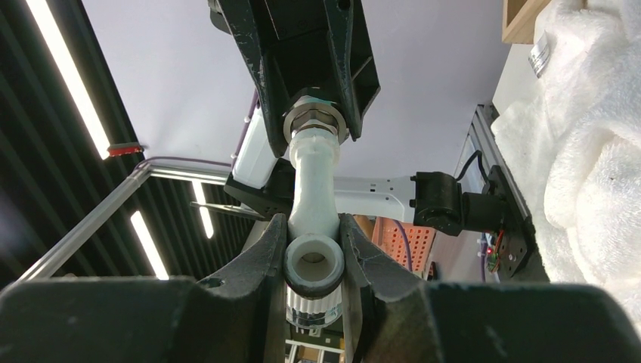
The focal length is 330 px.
From the fingertips, the distance to the white plastic spout at (314, 149) comes to 3.3 centimetres.
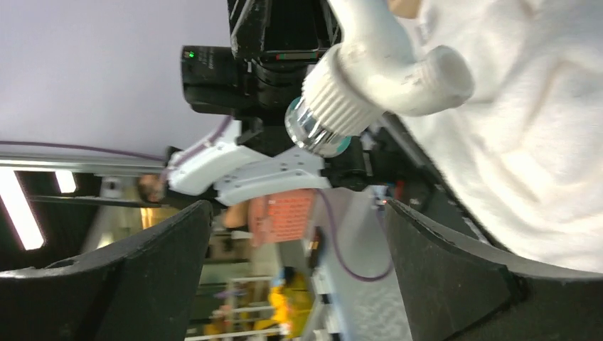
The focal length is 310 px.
From the fingertips, the distance to the white plastic faucet comes to 7.1 centimetres.
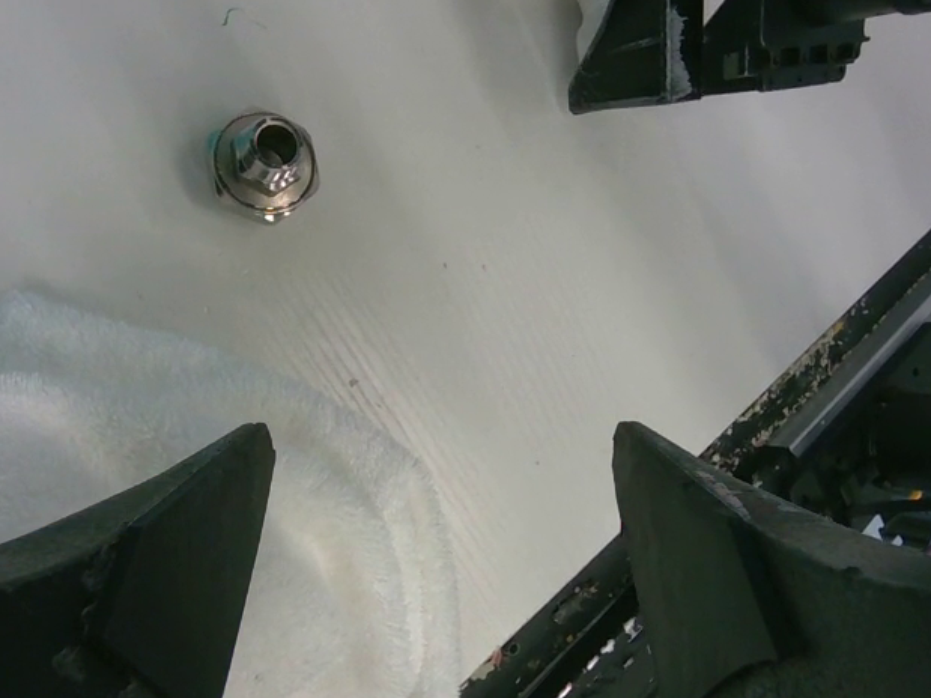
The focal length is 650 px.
From the fingertips, the distance to the silver fitting comes to 13.0 centimetres.
